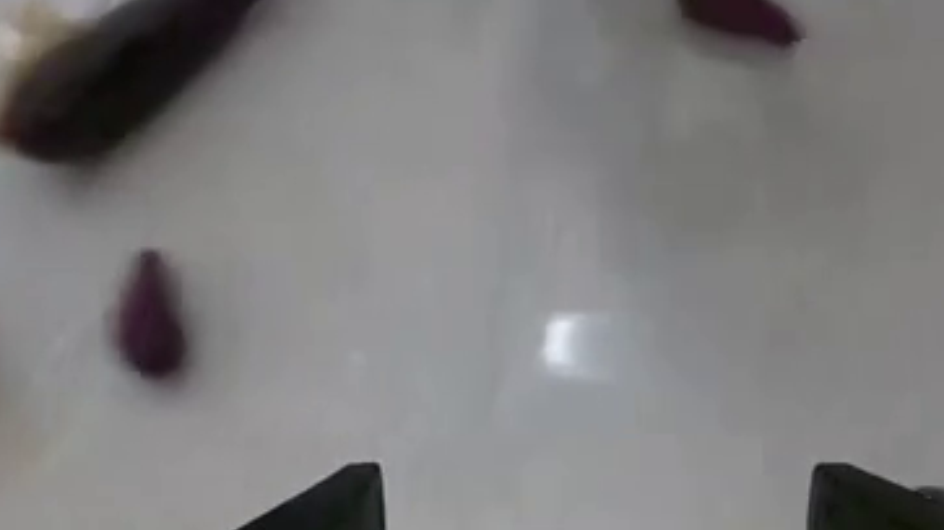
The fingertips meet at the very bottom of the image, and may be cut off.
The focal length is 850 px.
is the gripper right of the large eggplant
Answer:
Yes
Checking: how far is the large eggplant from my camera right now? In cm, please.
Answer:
36.2 cm
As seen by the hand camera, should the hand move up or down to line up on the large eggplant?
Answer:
Up
